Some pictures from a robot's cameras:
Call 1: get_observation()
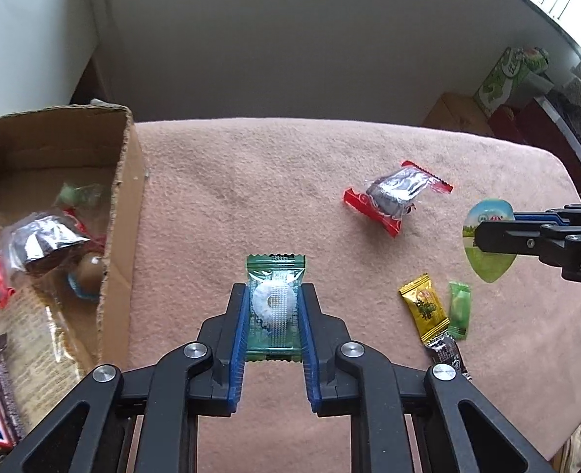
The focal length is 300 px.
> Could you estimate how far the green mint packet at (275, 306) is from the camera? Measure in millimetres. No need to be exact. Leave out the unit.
116
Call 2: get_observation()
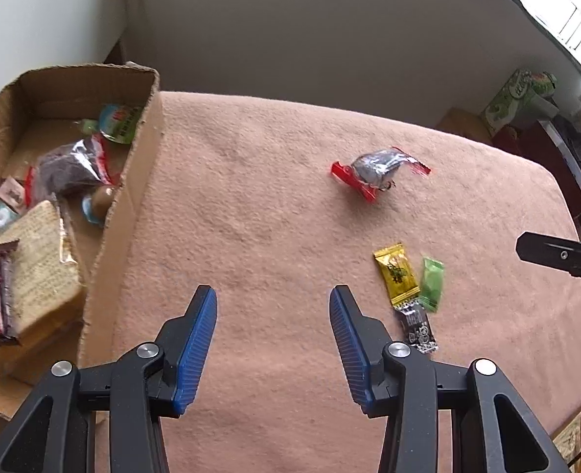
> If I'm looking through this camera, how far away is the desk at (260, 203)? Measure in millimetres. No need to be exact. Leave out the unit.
234
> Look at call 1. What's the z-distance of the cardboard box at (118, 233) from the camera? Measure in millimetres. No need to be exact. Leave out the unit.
138
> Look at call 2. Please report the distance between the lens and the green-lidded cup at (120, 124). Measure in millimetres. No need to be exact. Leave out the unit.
208
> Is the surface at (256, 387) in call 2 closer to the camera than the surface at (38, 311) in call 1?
no
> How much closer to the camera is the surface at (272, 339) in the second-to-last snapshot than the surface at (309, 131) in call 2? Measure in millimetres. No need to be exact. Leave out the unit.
168
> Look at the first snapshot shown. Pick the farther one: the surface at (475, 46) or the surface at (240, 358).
surface at (475, 46)
